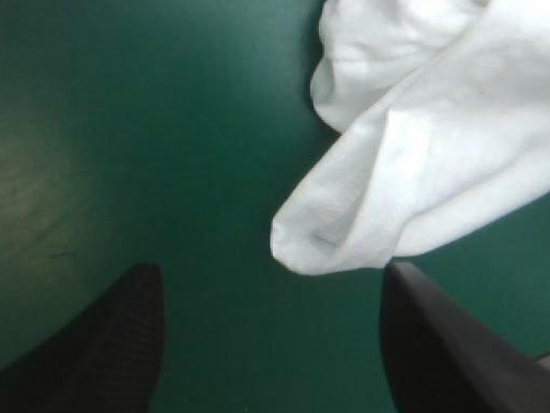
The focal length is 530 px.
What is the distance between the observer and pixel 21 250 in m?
0.19

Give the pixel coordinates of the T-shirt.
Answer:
[416, 144]

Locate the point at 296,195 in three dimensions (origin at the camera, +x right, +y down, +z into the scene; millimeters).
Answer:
(8, -4, 183)

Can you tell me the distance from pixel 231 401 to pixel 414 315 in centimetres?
14.5

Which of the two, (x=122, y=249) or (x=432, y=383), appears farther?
(x=122, y=249)

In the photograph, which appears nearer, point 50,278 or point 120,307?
point 120,307

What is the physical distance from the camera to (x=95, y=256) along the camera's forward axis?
7.76 inches

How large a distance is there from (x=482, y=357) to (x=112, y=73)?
14.3 cm

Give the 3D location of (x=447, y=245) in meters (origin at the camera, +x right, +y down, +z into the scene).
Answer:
(0.066, 0.015, 0.207)

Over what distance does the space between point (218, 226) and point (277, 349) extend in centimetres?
5.7

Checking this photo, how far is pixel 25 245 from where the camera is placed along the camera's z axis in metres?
0.19

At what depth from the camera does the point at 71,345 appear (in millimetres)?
84

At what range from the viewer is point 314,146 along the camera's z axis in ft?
0.62

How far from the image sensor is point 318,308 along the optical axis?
213mm

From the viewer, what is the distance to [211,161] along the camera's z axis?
0.19m

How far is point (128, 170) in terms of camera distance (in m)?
0.19

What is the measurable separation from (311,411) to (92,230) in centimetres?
11.7
